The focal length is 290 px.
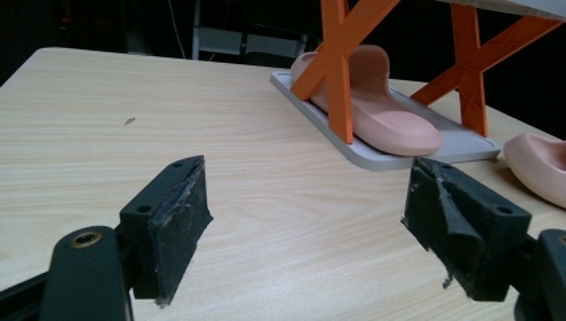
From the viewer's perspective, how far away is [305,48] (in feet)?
6.55

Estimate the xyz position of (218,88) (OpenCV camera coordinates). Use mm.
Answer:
(-87, -96, 389)

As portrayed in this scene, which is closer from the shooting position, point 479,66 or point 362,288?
point 362,288

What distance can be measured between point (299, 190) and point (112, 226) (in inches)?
5.23

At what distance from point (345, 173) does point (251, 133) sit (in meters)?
0.10

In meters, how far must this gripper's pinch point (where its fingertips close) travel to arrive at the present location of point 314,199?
0.12

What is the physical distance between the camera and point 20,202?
17.2cm

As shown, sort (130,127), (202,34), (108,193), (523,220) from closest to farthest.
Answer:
1. (523,220)
2. (108,193)
3. (130,127)
4. (202,34)

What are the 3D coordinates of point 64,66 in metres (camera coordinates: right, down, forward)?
(-0.267, -0.115, 0.351)

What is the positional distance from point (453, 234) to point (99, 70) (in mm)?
419

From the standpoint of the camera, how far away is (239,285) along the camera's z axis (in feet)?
0.51

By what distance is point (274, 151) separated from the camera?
0.28 metres

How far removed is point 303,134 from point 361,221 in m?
0.13

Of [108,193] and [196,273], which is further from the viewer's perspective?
[108,193]

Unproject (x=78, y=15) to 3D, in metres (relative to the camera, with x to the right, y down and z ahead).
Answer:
(-1.105, -0.782, 1.549)

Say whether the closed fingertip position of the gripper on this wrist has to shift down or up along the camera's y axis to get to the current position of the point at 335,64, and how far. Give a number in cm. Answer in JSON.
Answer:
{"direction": "up", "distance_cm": 10.9}

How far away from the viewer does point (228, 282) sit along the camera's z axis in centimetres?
15.5

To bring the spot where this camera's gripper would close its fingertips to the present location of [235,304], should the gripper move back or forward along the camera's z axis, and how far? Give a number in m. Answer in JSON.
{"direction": "forward", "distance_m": 0.033}

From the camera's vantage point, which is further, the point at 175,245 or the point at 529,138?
the point at 529,138

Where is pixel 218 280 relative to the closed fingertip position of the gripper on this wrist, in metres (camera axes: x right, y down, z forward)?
(-0.044, 0.057, 0.042)

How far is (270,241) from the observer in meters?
0.18

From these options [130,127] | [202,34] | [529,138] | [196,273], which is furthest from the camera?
[202,34]

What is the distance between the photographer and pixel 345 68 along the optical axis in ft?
0.98

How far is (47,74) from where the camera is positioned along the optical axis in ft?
1.06

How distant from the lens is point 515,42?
34.9 centimetres

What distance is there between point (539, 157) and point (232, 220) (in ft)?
1.04

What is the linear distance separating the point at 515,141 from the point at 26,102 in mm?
507
